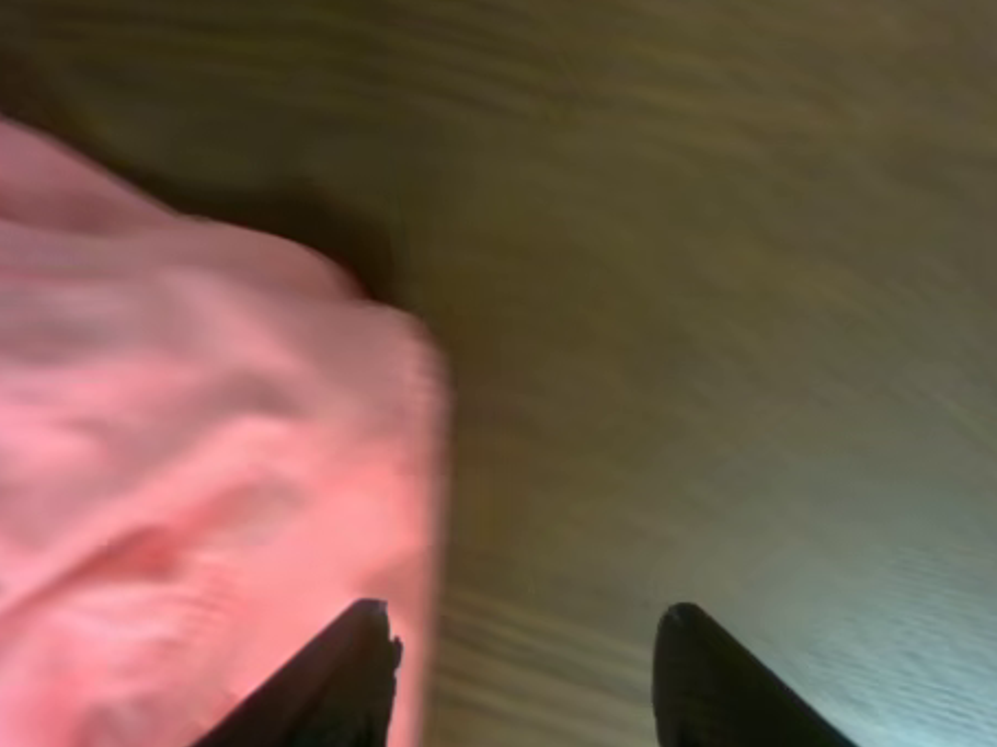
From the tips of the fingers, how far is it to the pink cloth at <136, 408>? Roughly 120 millimetres
